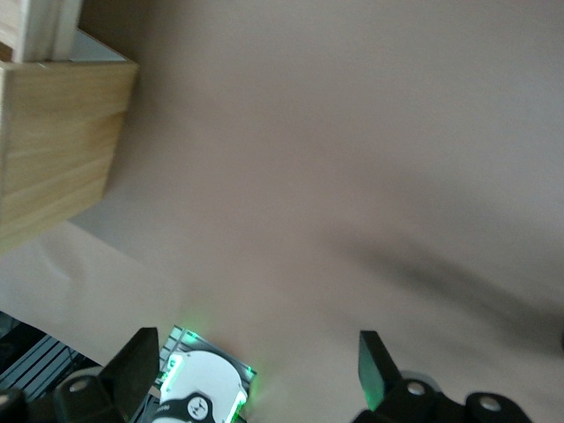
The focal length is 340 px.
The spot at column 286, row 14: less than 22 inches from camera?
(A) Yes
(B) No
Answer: A
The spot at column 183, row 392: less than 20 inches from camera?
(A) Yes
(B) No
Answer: B
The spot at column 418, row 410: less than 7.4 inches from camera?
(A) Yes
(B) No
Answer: A
